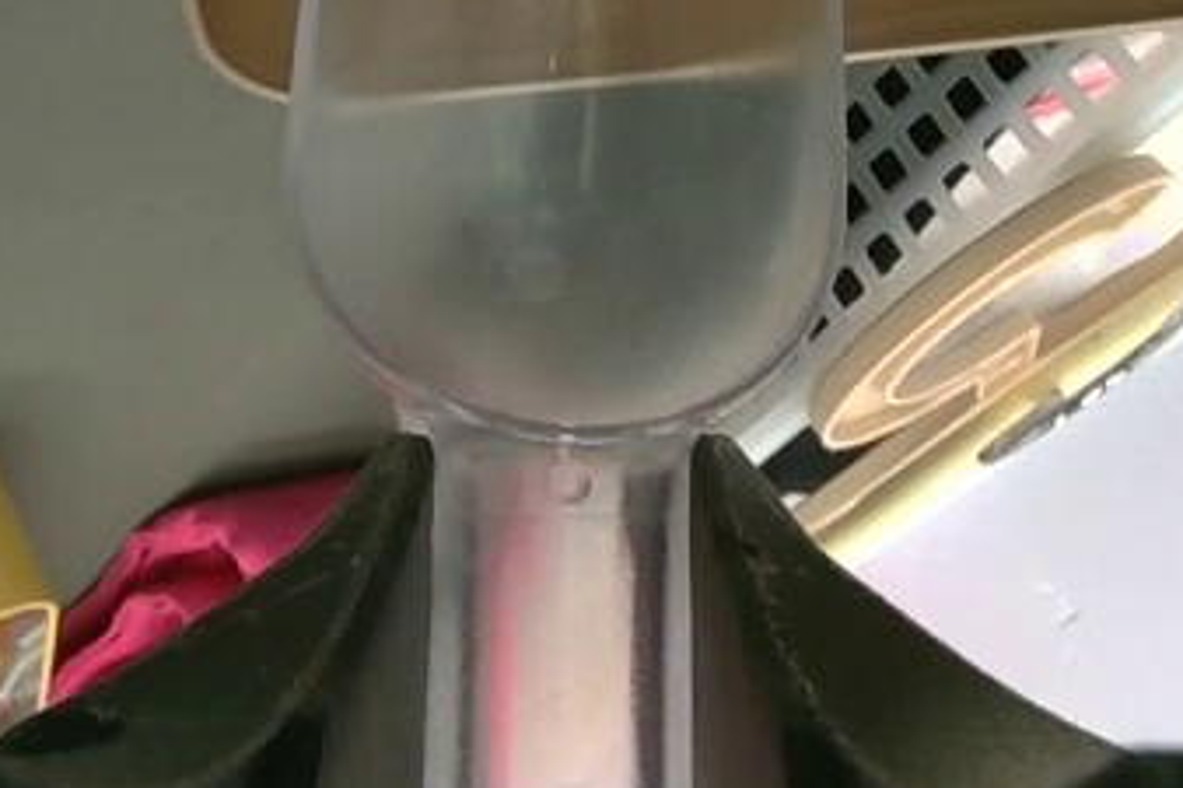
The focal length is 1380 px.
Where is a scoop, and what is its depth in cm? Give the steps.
Location: (568, 78)
Endpoints: (341, 315), (813, 315)
Span in the image = 813 - 341 = 472 px
Physical span ≈ 4.6 cm
Depth = focal length · physical span / span in the image = 1380 · 4.6 / 472 = 13.4 cm
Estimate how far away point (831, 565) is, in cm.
10.7
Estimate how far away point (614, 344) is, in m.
0.132
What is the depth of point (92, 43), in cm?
23.3
